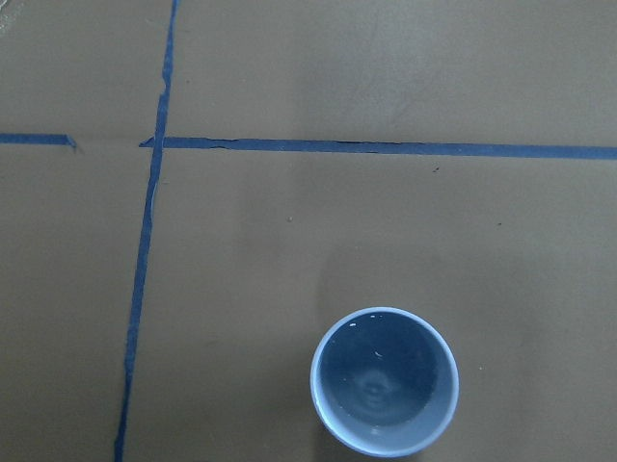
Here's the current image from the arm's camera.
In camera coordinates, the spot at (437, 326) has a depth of 32.4 centimeters.
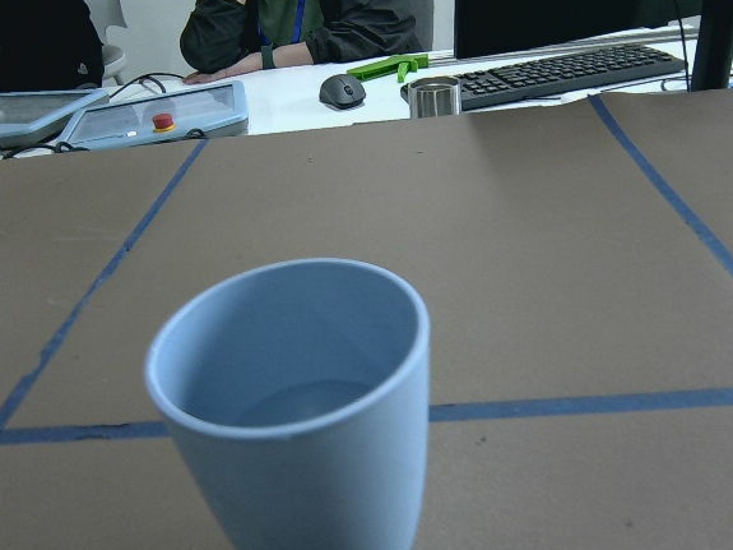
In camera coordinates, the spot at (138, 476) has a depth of 26.5 centimeters.
